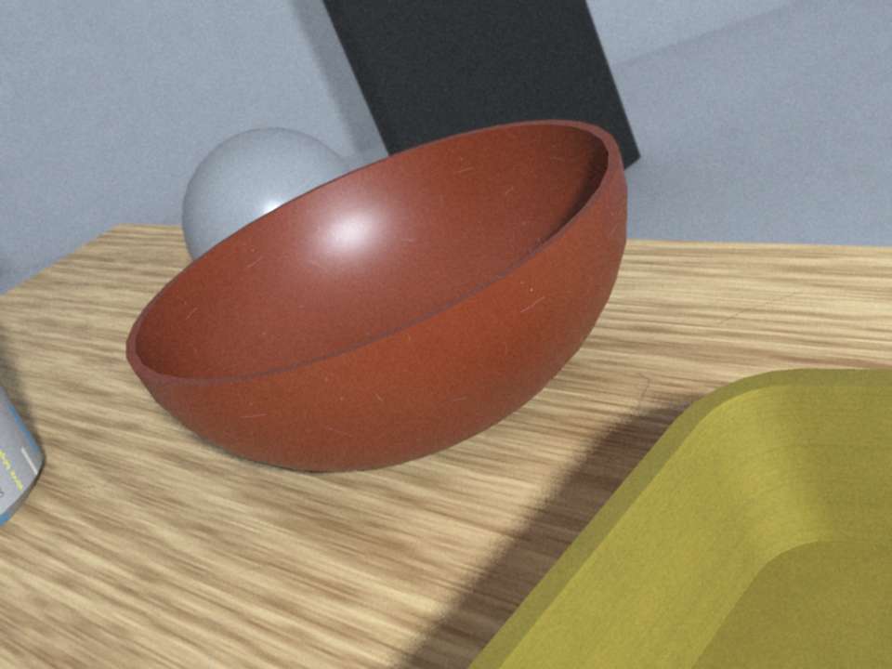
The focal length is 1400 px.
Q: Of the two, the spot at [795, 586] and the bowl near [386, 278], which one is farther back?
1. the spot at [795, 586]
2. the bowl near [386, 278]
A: 2.
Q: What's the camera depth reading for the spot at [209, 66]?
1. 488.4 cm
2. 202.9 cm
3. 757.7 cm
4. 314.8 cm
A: 4.
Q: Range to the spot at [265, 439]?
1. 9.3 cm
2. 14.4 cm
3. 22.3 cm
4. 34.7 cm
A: 4.
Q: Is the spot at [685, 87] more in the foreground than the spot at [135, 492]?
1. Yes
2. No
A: 2.
